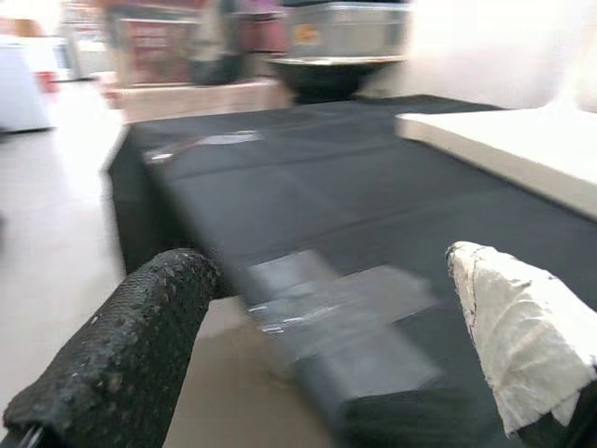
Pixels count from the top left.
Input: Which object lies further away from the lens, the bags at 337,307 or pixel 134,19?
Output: Pixel 134,19 is more distant.
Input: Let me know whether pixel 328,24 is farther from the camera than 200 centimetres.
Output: No
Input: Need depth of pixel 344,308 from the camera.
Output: Close to 27.0 centimetres.
